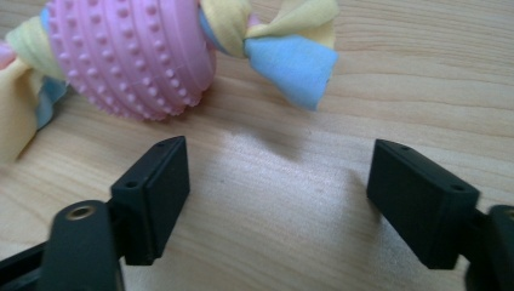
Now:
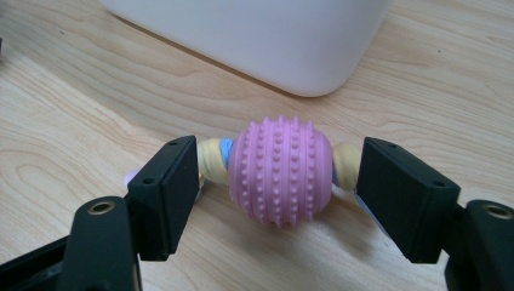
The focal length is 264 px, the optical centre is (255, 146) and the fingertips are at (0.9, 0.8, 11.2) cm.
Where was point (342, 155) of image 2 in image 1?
[215, 3]
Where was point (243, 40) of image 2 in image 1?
out of view
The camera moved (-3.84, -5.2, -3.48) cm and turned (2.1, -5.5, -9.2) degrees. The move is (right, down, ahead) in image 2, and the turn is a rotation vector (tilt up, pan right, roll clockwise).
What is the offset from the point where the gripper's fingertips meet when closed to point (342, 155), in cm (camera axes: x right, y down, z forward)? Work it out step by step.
In image 1: (215, 3)
Lens distortion: small
With the camera's turn undone = (215, 3) rotated by (-2.1, 5.5, 9.2) degrees = (263, 14)
Parallax in y = 14 - 155 = -141 px
Pixels from centre = 14 - 146 = -132 px
Depth = (focal length * move down - pixels from centre * move ahead) / parallax = (264 * (-5.2) - (-132) * (-3.48)) / (-141) = (-1372.8 - 459.36) / (-141) = -1832.16 / (-141) = 13.0 cm
Right of the camera = (x - centre x) * depth / focal length = (342 - 255) * 13.0 / 264 = 4.3 cm
Down from the camera = (y - centre y) * depth / focal length = (155 - 146) * 13.0 / 264 = 0.4 cm
From the fingertips = (right, down, depth) - fingertips = (4.3, 0.4, 13.0) - (0.9, 0.8, 11.2) = (3.4, -0.4, 1.8) cm
Is that point where the fingertips would close? no
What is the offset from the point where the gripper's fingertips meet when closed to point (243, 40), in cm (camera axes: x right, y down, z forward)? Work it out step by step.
In image 1: out of view, so can't triangulate
Estimated depth: about 17.0 cm
Right of the camera = (x - centre x) * depth / focal length = (243 - 255) * 17.0 / 264 = -0.8 cm
Down from the camera = (y - centre y) * depth / focal length = (40 - 146) * 17.0 / 264 = -6.8 cm
From the fingertips = (right, down, depth) - fingertips = (-0.8, -6.8, 17.0) - (0.9, 0.8, 11.2) = (-1.7, -7.6, 5.8) cm
Is that point where the fingertips would close? no
